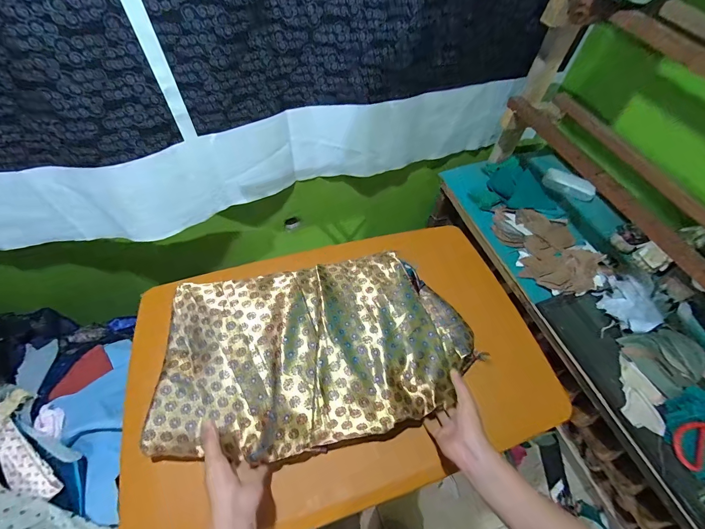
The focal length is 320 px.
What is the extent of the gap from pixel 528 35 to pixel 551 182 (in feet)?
1.41

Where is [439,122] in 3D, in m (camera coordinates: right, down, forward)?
(0.256, -0.417, 0.938)

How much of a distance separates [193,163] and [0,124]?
1.015 feet

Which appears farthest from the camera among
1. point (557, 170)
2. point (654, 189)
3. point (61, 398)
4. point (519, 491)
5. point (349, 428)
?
point (557, 170)

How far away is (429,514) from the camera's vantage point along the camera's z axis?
1023 mm

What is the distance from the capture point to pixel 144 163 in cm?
69.4

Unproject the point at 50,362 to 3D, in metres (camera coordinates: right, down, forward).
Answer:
(-0.637, 0.207, 0.675)

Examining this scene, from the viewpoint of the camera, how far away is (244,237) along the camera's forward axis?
109.3 centimetres

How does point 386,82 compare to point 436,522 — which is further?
point 436,522

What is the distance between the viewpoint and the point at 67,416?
0.59 meters

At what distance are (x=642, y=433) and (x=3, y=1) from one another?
1274 mm

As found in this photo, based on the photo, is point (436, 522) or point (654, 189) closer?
point (654, 189)

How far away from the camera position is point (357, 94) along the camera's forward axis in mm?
784

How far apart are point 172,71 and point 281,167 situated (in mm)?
342

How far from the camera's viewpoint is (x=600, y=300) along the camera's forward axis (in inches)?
31.12

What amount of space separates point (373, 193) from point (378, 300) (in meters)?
0.68

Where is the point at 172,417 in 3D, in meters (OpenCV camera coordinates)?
(-0.261, 0.222, 0.465)

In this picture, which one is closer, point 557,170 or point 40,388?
point 40,388

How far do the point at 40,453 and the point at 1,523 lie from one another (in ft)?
0.32

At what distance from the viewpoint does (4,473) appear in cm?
53.8

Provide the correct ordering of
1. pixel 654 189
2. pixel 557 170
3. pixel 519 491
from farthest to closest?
pixel 557 170 → pixel 654 189 → pixel 519 491

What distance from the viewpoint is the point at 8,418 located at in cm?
57.5

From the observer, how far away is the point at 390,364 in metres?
0.50
